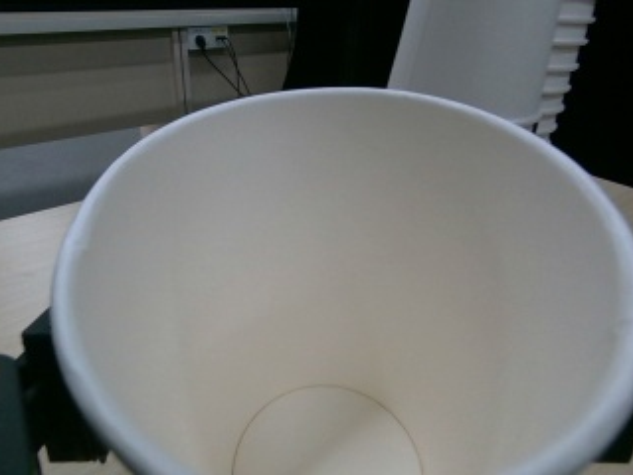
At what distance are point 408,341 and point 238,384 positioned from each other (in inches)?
1.97

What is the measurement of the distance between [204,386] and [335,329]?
47 mm

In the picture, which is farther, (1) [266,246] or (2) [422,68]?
(2) [422,68]

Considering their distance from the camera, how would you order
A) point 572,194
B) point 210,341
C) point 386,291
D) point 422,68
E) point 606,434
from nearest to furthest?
point 606,434 → point 572,194 → point 210,341 → point 386,291 → point 422,68

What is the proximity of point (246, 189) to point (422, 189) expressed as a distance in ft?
0.137

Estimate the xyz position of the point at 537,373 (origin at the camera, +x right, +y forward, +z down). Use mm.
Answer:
(38, 78, 24)

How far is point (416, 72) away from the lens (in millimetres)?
234

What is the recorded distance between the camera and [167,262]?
0.087 m

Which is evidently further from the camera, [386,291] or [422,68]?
[422,68]

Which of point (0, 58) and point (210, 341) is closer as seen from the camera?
point (210, 341)

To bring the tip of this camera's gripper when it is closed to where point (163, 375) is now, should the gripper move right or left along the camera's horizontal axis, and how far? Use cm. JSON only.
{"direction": "left", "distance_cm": 3.2}

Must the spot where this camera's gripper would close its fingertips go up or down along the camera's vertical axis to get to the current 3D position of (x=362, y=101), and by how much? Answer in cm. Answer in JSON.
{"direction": "up", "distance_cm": 3.9}

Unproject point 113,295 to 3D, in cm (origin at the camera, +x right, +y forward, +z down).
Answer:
(-3.5, 7.2, 1.0)

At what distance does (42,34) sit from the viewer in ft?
4.339

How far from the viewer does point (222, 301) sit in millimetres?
104

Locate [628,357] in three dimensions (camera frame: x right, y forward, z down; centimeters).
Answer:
(3.9, 5.7, 1.5)

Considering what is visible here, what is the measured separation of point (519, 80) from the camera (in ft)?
0.726

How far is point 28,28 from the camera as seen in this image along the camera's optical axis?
1.290 meters

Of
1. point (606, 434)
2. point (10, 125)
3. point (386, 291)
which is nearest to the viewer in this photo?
point (606, 434)

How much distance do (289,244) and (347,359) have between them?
49mm

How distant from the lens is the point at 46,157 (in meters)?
1.796

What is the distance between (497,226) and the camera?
9.3cm

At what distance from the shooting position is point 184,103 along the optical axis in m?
1.702

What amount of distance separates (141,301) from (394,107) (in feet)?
0.227

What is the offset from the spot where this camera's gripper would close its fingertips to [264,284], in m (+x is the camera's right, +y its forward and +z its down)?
(-0.015, 0.001, 0.005)

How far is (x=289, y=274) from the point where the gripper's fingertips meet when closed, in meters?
0.010
